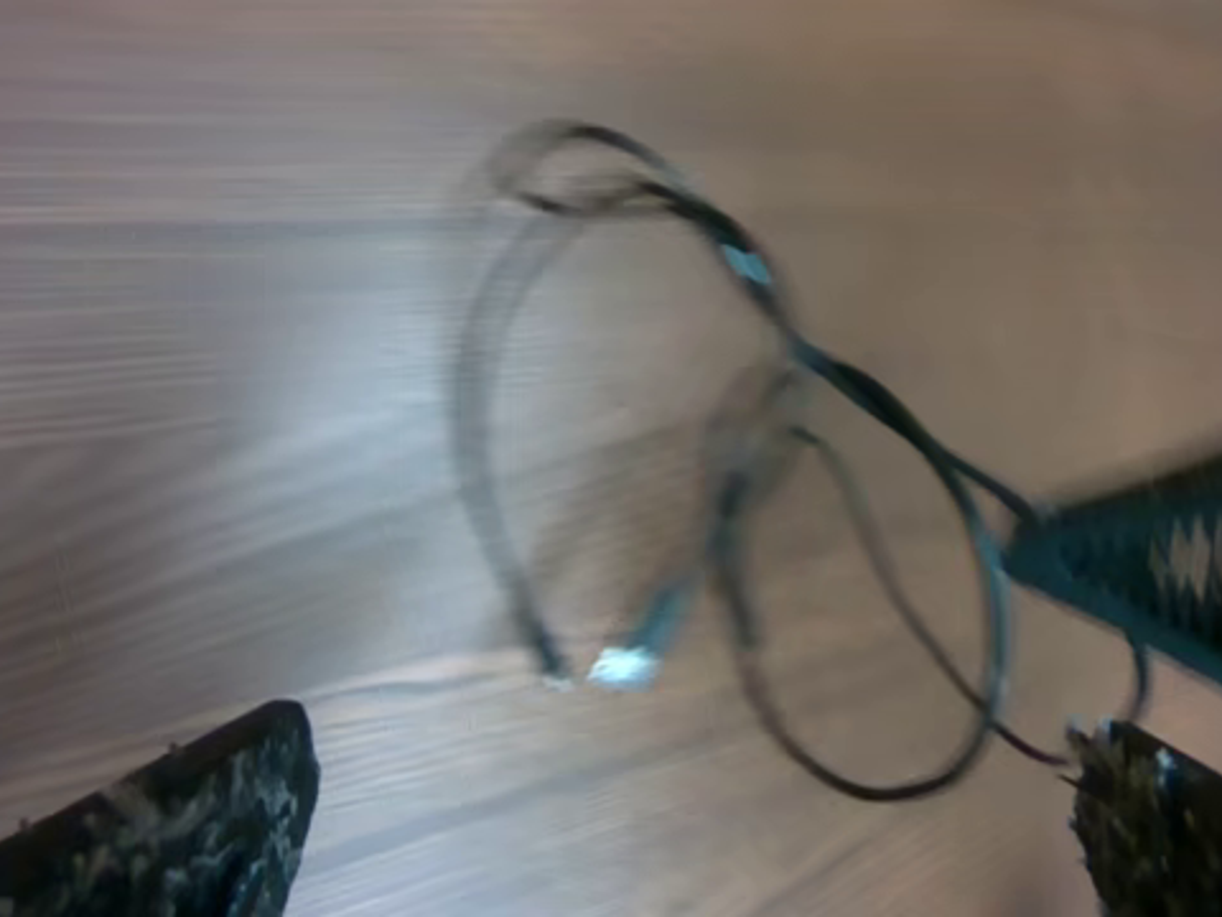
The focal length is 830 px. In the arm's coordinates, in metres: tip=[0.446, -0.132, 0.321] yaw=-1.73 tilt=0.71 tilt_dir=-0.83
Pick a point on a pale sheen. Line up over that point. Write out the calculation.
Pale sheen: at (225, 334)
Going straight down, the gripper lands at: (368, 580)
Offset right in the image: about -0.064 m
Offset up in the image: about 0.108 m
Image right, in the arm's axes = (cos(yaw), sin(yaw)) = (cos(-1.73), sin(-1.73)) = (-0.159, -0.987)
Image up, in the arm's axes = (-sin(yaw), cos(yaw)) = (0.987, -0.159)
Move = offset right * image right + offset up * image up = -0.064 * (-0.159, -0.987) + 0.108 * (0.987, -0.159) = (0.117, 0.046) m
Target = tip + move = (0.446, -0.132) + (0.117, 0.046) = (0.563, -0.086) m
Length of the move = sqrt(0.117^2 + 0.046^2) = 0.126 m
Lined up already (within 0.02 m)? 0.126 >= 0.02, so no
